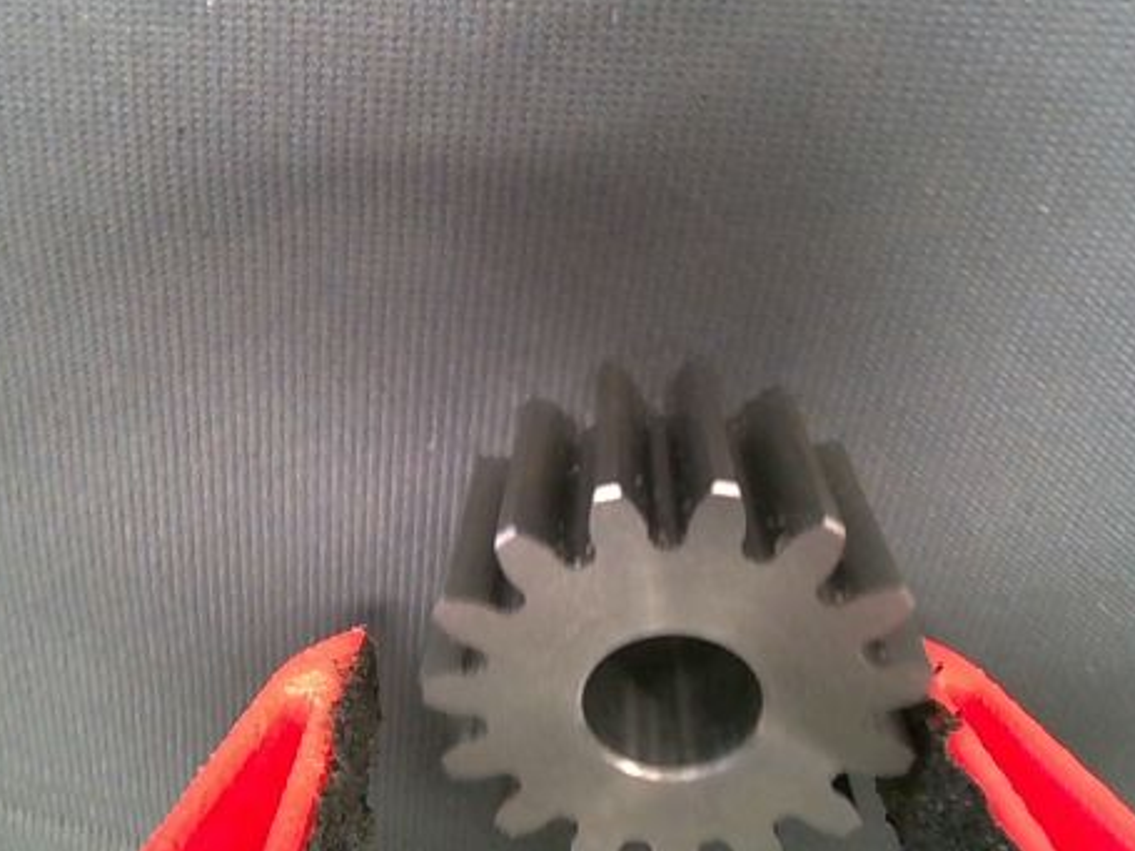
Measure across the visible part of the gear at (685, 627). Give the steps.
Real span ≈ 4.0 cm
Opposite edges: (449, 575), (926, 681)
Apparent span = √((926 - 449)² + (681 - 575)²) = 489 px
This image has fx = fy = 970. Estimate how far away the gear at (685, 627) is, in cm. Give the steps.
Distance from the camera = focal length × real span / apparent span = 970 × 4.0 / 489 = 7.9 cm
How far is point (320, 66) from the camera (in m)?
0.080
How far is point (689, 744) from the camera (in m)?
0.084
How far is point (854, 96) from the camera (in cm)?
7.8
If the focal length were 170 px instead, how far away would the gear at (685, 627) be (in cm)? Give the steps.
Distance from the camera = focal length × real span / apparent span = 170 × 4.0 / 489 = 1.4 cm
